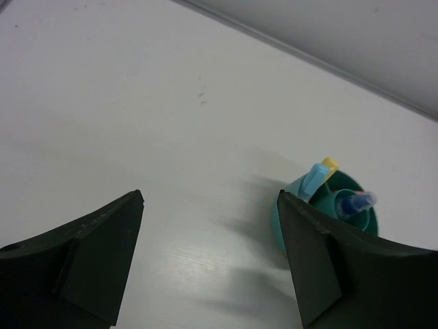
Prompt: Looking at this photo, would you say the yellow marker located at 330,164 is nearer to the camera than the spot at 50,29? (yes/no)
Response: Yes

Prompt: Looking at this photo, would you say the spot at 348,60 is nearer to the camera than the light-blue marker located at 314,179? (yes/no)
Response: No

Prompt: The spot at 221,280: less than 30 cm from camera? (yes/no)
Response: No

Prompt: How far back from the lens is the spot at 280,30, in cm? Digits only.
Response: 66.1

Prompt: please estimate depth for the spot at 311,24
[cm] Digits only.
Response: 63.5

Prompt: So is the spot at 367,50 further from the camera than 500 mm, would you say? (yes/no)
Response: Yes

